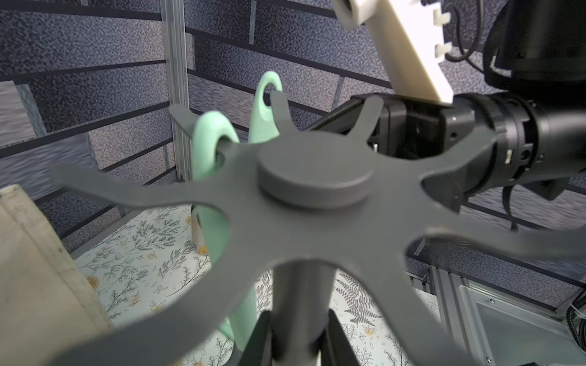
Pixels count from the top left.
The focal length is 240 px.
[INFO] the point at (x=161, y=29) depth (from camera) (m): 0.535
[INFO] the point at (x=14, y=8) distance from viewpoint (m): 0.324
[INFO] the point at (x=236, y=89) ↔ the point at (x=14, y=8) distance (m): 0.346
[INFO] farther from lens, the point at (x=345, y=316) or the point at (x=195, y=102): point at (x=195, y=102)
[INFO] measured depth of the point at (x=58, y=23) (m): 0.369
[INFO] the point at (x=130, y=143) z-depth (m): 0.549
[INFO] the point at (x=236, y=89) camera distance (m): 0.574
